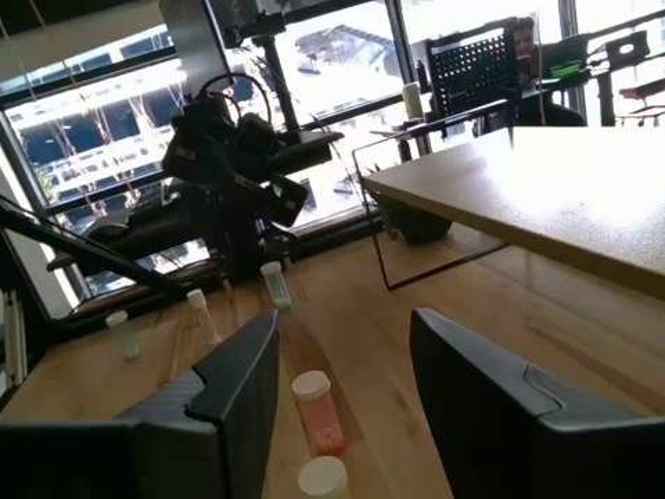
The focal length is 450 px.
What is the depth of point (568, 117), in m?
2.884
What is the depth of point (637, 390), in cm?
31.7
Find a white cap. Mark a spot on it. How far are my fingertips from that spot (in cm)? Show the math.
Where the fingertips would meet: at (353, 328), depth ~ 10.9 cm
White cap: at (323, 473), depth ~ 24.3 cm
Forward = object depth - fingertip depth = 24.3 - 10.9 = 13.4 cm
Right of the fingertips ~ -0.3 cm
Down from the fingertips ~ 10.2 cm
Straight-line distance = sqrt(forward**2 + right**2 + down**2) = sqrt(13.4**2 + (-0.3)**2 + 10.2**2) = 16.8 cm
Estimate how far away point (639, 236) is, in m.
0.206
